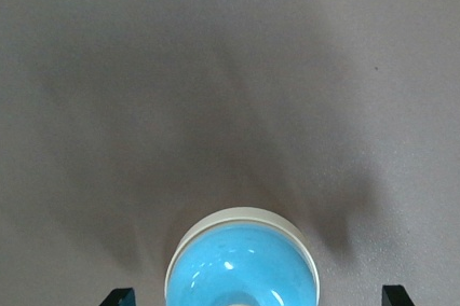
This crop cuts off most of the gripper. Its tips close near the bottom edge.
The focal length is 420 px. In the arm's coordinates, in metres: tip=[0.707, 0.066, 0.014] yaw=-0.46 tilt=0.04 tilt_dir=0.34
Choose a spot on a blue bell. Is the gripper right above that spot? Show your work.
Blue bell: pixel (242, 291)
Spot straight below the gripper: (259, 293)
Gap right in the image ~ -0.005 m
Gap up in the image ~ 0.010 m
Image right, in the arm's axes = (cos(yaw), sin(yaw)) = (cos(-0.46), sin(-0.46)) = (0.896, -0.444)
Image up, in the arm's axes = (-sin(yaw), cos(yaw)) = (0.444, 0.896)
Move = gap right * image right + gap up * image up = -0.005 * (0.896, -0.444) + 0.010 * (0.444, 0.896) = (0.000, 0.011) m
Goal = tip + move = (0.707, 0.066) + (0.000, 0.011) = (0.707, 0.077) m
Length of the move = sqrt(0.000**2 + 0.011**2) = 0.011 m
Lined up (within 0.02 m)? 0.011 < 0.02, so yes
